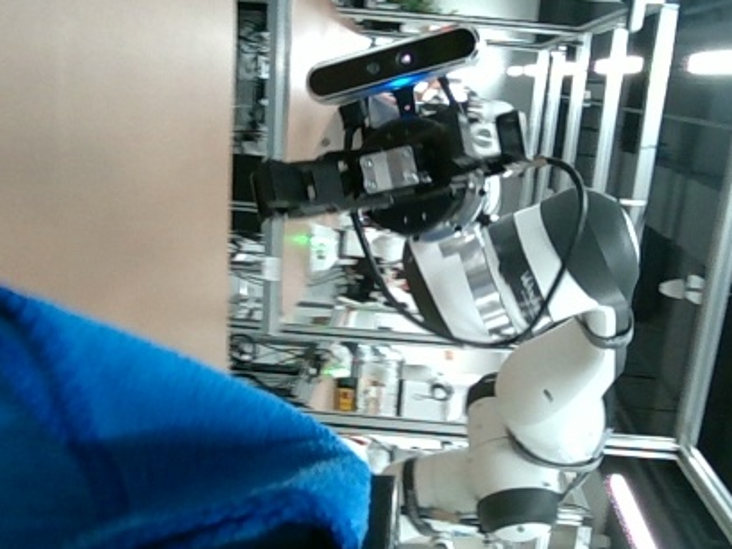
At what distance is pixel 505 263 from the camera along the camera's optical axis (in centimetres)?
51.8

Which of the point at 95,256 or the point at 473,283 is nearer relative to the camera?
the point at 473,283

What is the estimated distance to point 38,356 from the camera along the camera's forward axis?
0.22 meters

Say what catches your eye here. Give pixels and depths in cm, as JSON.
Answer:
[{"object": "towel", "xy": [42, 453], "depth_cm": 20.9}]

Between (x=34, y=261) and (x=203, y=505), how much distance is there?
712mm

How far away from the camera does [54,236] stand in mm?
857

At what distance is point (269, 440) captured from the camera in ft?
0.69

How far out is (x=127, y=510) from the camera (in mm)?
203

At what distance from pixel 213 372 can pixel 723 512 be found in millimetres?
1552

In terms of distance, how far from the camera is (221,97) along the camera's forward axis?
59.07 inches

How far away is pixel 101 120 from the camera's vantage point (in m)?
0.96

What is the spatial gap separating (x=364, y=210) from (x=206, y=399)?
22.8 cm

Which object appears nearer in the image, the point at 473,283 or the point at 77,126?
the point at 473,283

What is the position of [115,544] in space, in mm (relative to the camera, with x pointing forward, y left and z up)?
(183, 65, -70)

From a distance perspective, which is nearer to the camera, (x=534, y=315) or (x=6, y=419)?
(x=6, y=419)

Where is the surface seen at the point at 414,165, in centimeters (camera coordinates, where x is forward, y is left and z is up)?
(40.7, -2.9, 6.4)

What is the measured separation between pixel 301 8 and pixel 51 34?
1.52m

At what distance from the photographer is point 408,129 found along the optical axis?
16.02 inches
